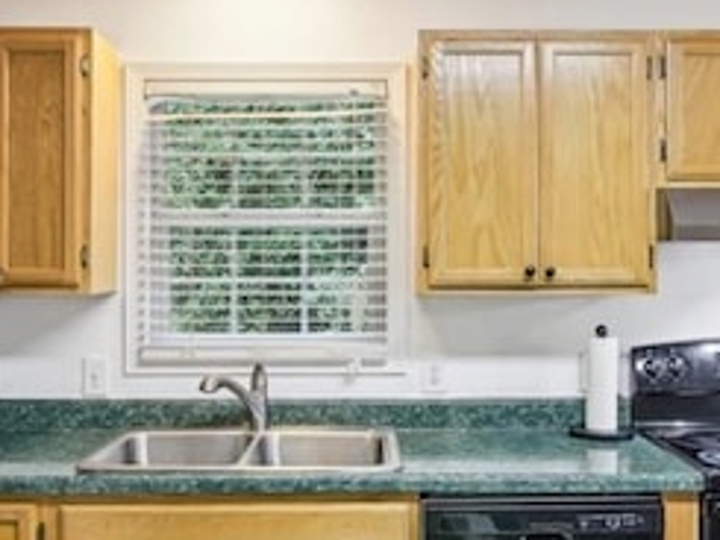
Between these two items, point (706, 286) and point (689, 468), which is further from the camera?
point (706, 286)

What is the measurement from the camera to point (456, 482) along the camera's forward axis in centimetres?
260

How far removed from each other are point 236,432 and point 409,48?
1.43 m

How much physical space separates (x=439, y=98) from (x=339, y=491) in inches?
48.6

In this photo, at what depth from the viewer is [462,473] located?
2.64 meters

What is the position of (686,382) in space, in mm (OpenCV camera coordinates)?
(1089, 376, 3232)

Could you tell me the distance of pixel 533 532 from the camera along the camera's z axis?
8.51 feet

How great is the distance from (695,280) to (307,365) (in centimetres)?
136

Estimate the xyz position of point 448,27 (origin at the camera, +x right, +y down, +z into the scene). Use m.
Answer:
(0.30, -0.83, 3.28)

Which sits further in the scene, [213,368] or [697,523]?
[213,368]

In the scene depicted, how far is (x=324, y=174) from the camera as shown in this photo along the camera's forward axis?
10.9 feet

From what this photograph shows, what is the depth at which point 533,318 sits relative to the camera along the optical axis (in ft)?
10.9

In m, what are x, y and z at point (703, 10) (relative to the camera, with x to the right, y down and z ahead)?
(1.19, -0.90, 3.32)

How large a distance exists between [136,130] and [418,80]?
3.28 ft

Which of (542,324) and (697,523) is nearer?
(697,523)

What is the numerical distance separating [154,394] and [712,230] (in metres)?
1.88

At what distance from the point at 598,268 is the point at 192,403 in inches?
55.2

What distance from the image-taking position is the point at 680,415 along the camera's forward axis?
3241mm

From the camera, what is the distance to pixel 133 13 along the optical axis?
3315 millimetres

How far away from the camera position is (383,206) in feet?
10.9

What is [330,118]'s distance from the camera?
333 centimetres
